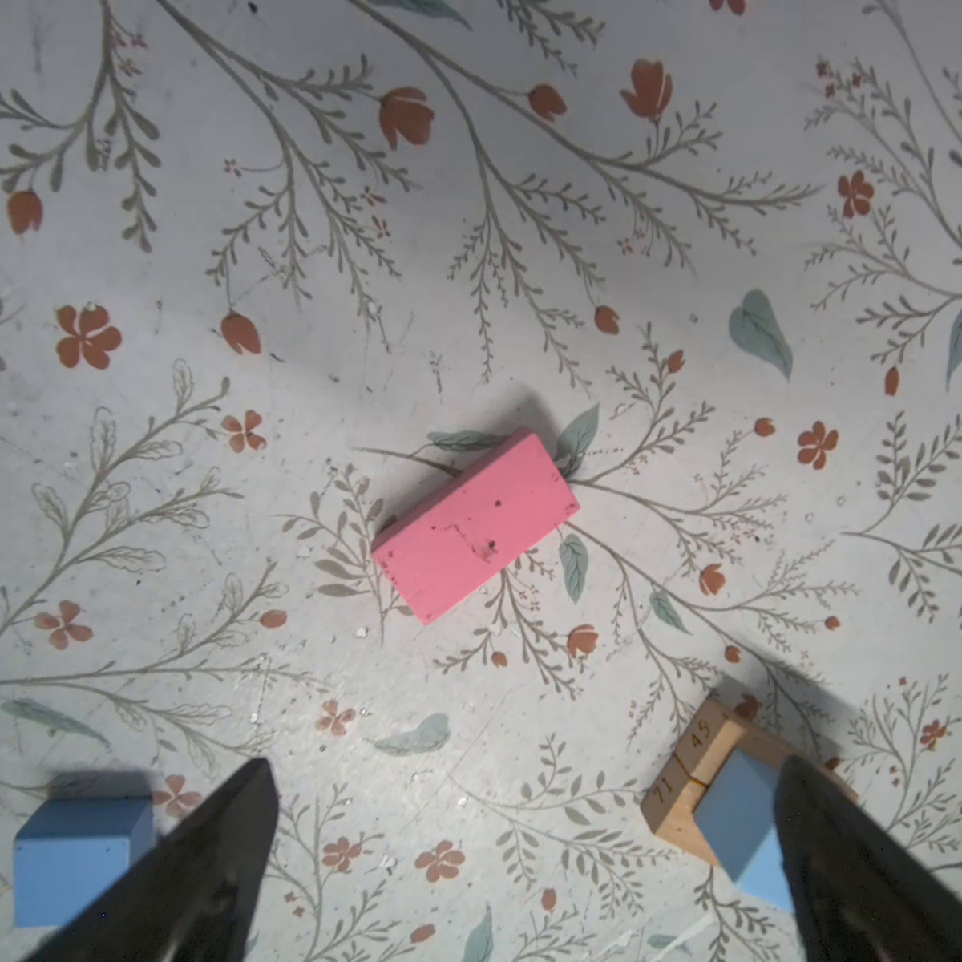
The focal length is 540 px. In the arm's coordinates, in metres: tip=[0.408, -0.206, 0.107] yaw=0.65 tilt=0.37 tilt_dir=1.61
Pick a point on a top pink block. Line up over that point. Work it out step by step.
Top pink block: pixel (467, 532)
Going straight down, the gripper lands at: (464, 611)
Offset right in the picture ≈ 0.002 m
Offset up in the picture ≈ 0.024 m
Picture right, in the arm's axes = (cos(yaw), sin(yaw)) = (cos(0.65), sin(0.65)) = (0.796, 0.605)
Picture up, in the arm's axes = (-sin(yaw), cos(yaw)) = (-0.605, 0.796)
Move = offset right × picture right + offset up × picture up = 0.002 × (0.796, 0.605) + 0.024 × (-0.605, 0.796) = (-0.013, 0.020) m
New position = tip + move = (0.408, -0.206) + (-0.013, 0.020) = (0.395, -0.186) m
Length of the move = √((-0.013)² + 0.020²) = 0.024 m
Lined up already (within 0.02 m)? 0.024 ≥ 0.02, so no
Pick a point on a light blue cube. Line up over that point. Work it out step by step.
Light blue cube: pixel (734, 813)
Going straight down, the gripper lands at: (464, 611)
Offset right in the picture ≈ 0.090 m
Offset up in the picture ≈ -0.071 m
Picture right, in the arm's axes = (cos(yaw), sin(yaw)) = (cos(0.65), sin(0.65)) = (0.796, 0.605)
Picture up, in the arm's axes = (-sin(yaw), cos(yaw)) = (-0.605, 0.796)
Move = offset right × picture right + offset up × picture up = 0.090 × (0.796, 0.605) + (-0.071) × (-0.605, 0.796) = (0.115, -0.002) m
New position = tip + move = (0.408, -0.206) + (0.115, -0.002) = (0.523, -0.208) m
Length of the move = √(0.115² + (-0.002)²) = 0.115 m
Lined up already (within 0.02 m)? 0.115 ≥ 0.02, so no
